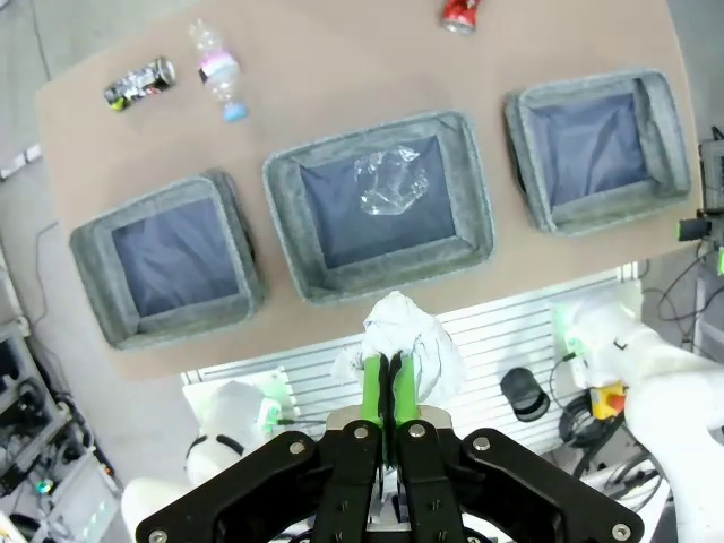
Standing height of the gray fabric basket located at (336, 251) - 64mm
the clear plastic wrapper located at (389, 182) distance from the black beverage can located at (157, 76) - 386mm
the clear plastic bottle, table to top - 51mm
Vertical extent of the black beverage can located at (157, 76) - 50mm
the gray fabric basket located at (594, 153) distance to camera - 576mm
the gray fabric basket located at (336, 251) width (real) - 286mm
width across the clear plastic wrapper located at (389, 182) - 99mm
